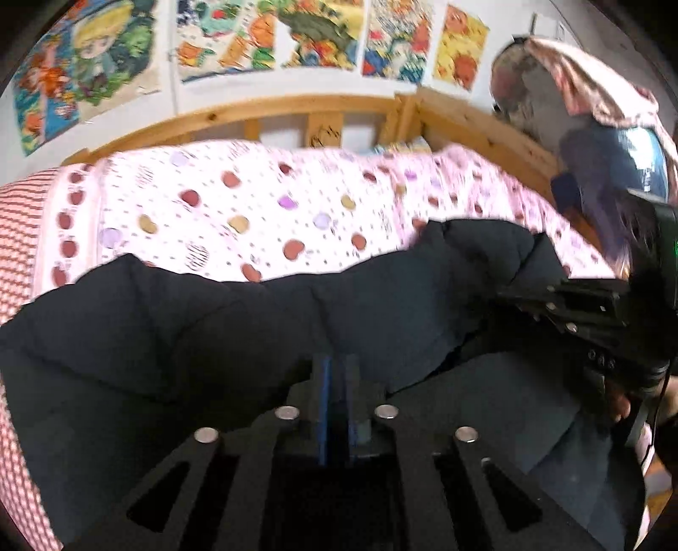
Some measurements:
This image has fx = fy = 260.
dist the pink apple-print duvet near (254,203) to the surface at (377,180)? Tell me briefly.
Looks like 15.3 centimeters.
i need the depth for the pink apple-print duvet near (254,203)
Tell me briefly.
It's roughly 23.4 centimeters from the lens.
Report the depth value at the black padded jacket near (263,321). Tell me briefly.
I'd say 14.3 centimeters.
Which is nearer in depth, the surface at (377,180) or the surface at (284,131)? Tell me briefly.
The nearer one is the surface at (377,180).
